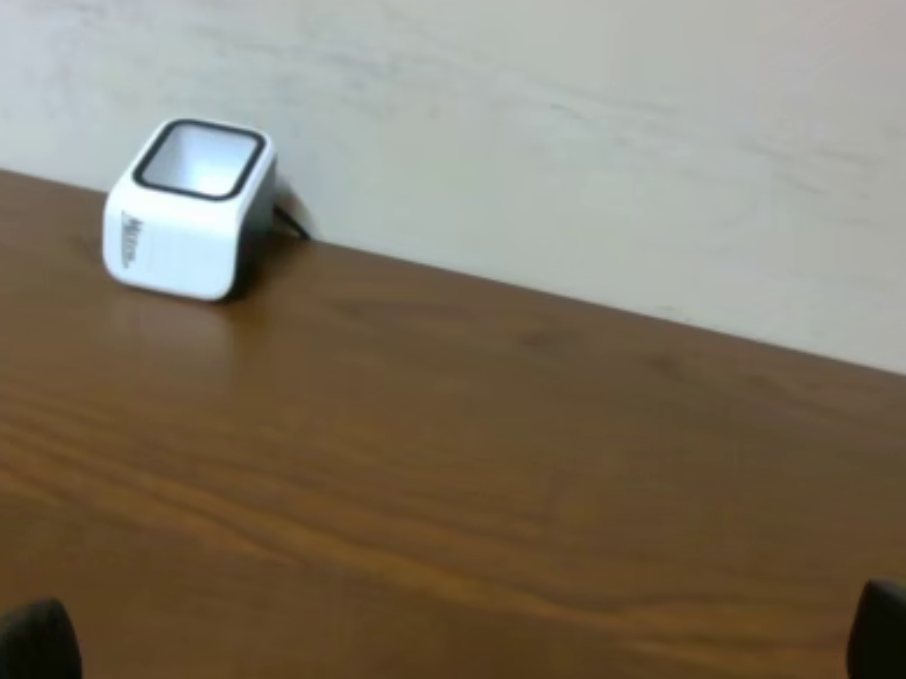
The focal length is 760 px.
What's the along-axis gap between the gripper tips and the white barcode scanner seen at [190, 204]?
41.3 cm
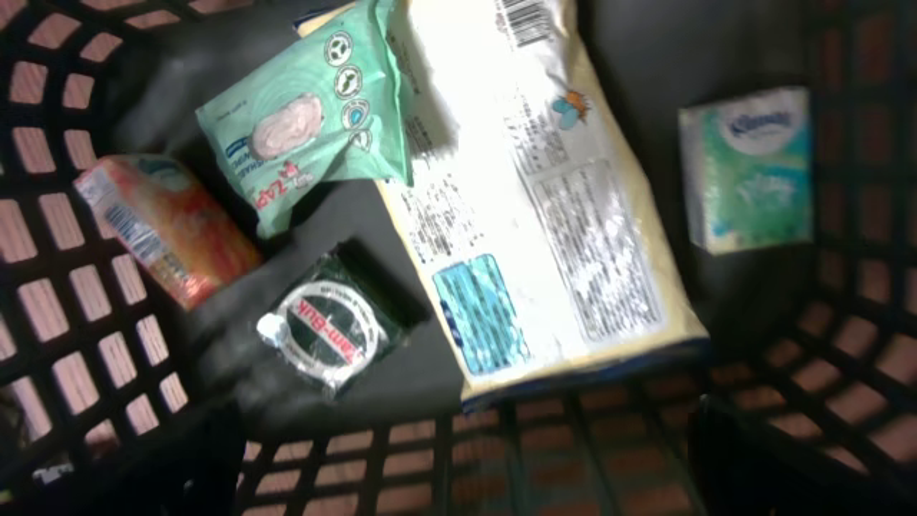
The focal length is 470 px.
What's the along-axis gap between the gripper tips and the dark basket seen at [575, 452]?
8.6 cm
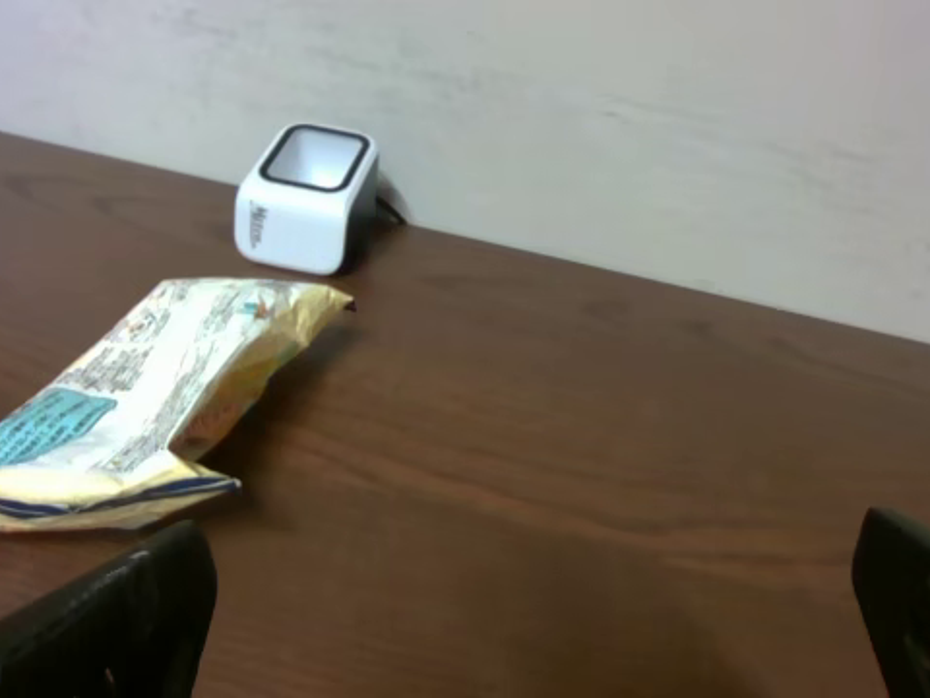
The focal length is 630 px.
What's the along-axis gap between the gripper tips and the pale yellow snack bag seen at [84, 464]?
13.3 cm
